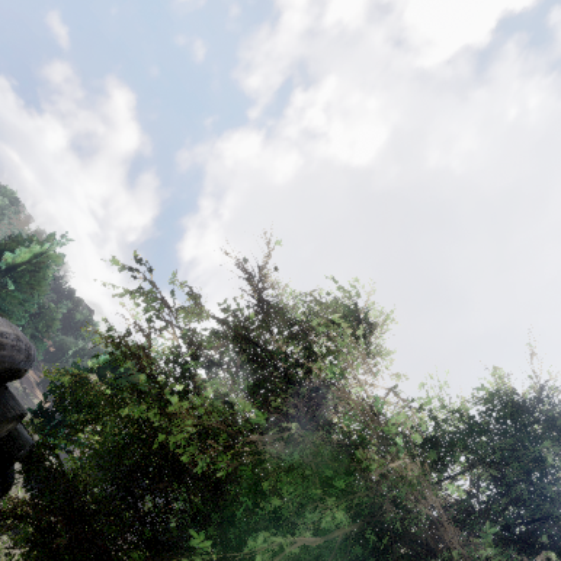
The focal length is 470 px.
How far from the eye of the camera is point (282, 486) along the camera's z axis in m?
1.98

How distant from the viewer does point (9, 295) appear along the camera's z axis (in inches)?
1223

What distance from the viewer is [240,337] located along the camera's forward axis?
435 cm

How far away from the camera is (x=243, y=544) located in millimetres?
3394

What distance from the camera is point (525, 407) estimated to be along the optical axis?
14.7ft

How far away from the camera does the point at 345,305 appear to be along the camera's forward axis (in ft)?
19.6

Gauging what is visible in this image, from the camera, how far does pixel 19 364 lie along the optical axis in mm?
3662

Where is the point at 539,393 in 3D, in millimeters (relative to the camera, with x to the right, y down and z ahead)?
(2713, 1184, 4482)

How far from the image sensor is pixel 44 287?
105 feet

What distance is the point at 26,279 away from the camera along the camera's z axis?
33682 millimetres
